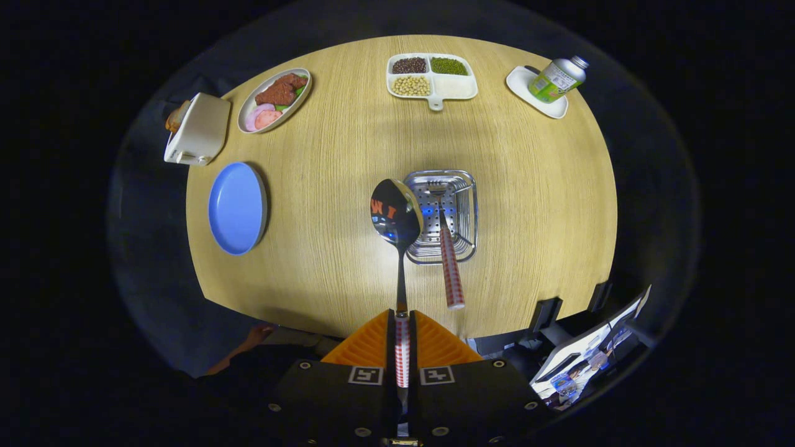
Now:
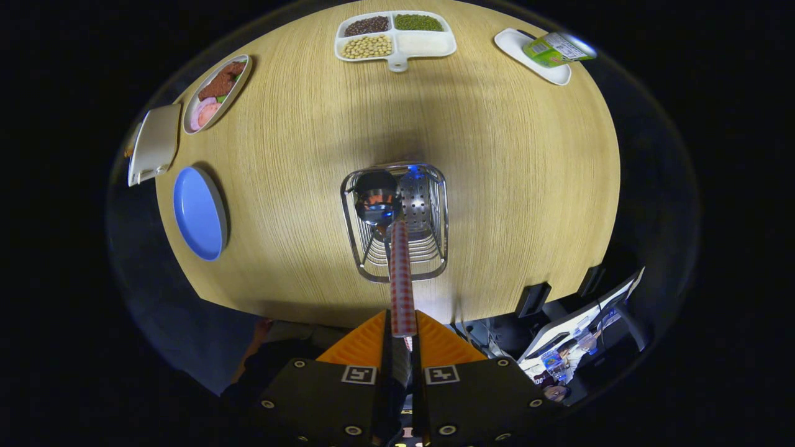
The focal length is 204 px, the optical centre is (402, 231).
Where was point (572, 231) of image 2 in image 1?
[577, 247]
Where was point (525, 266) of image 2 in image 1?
[537, 279]
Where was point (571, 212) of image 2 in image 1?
[574, 229]
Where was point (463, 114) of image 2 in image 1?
[483, 147]
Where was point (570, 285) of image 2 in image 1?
[580, 300]
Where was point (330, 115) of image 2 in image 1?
[382, 141]
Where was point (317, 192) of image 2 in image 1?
[362, 203]
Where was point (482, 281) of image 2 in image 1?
[499, 293]
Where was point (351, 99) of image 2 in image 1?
[398, 130]
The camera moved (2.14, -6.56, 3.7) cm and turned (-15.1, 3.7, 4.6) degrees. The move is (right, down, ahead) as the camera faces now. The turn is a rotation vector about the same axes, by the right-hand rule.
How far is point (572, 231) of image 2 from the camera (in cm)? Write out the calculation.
In image 1: (577, 247)
Lens distortion: too large to triangulate
Estimated depth ≈ 24.6 cm
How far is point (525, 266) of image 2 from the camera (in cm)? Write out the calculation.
In image 1: (537, 279)
Lens distortion: too large to triangulate
Estimated depth ≈ 27.6 cm
